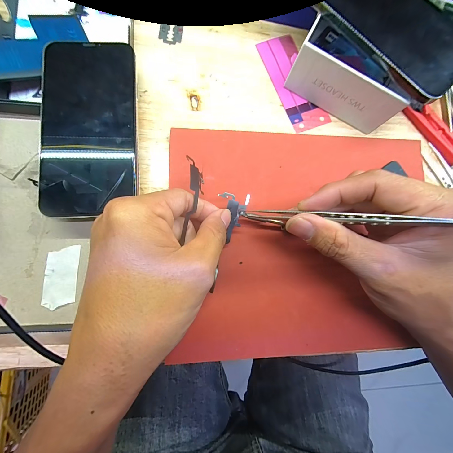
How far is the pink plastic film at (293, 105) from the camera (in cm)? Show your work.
Edge pixels: (272, 38), (314, 128)
Physical span ≈ 10.1 cm
Apparent span = √((314 − 272)² + (128 − 38)²) = 99 px
Focal length ≈ 220 px
Distance from the camera = focal length × physical span / apparent span = 220 × 10.1 / 99 = 22.4 cm
